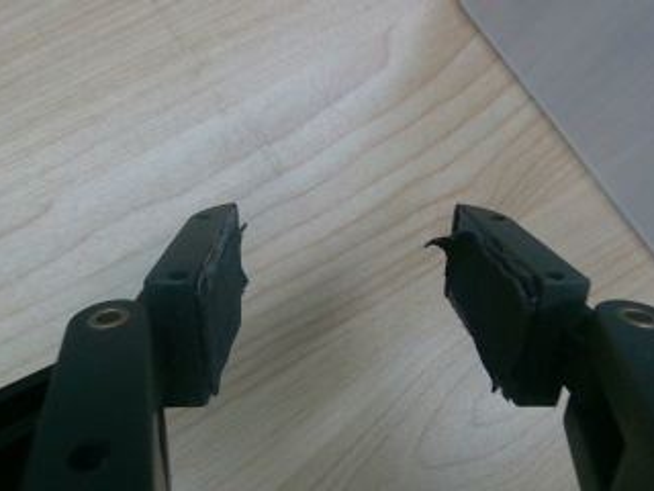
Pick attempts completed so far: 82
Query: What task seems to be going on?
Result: No clear task; nothing is held
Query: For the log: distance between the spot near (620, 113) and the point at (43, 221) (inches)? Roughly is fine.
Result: 8 inches
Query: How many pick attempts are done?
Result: 82 pick attempts
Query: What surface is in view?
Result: It is a light surface with a wood grain pattern.
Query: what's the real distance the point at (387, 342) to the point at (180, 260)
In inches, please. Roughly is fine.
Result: 3 inches
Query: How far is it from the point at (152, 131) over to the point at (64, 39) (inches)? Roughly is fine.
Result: 2 inches
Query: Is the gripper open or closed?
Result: The gripper is open.
